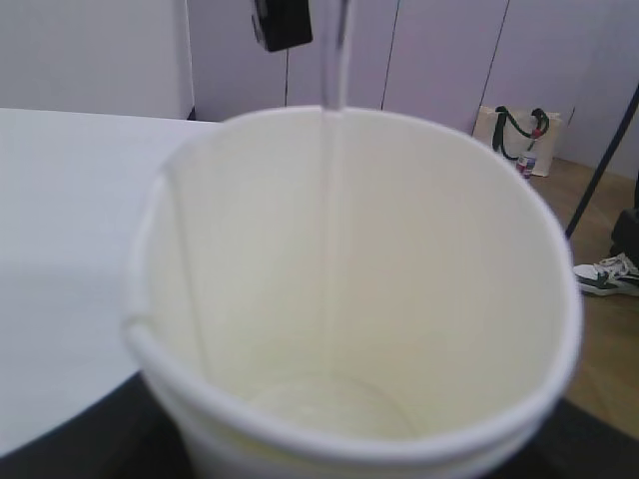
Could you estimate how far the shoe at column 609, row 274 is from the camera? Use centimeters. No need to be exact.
140 cm.
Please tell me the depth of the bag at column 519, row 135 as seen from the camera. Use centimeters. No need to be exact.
180 cm.
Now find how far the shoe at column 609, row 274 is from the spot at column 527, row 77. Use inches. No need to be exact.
28 in.
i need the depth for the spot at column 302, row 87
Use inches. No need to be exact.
65 in.
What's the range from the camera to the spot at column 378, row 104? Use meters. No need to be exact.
1.70 m.
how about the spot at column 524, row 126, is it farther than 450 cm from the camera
No.
